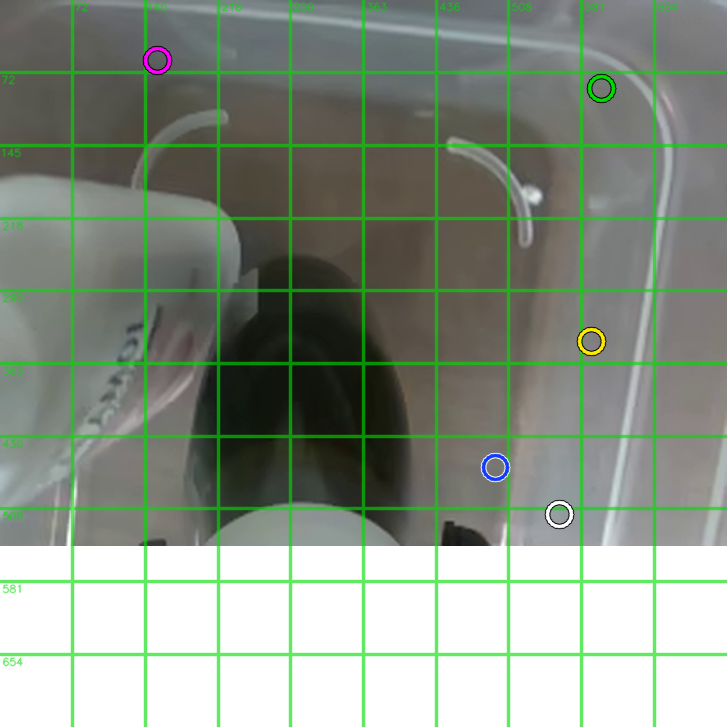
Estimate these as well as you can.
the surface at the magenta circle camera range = 7.9 inches
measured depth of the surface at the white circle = 8.1 inches
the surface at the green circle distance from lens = 7.9 inches
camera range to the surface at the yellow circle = 8.0 inches
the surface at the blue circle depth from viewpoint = 8.1 inches
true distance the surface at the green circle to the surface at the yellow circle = 2.4 inches
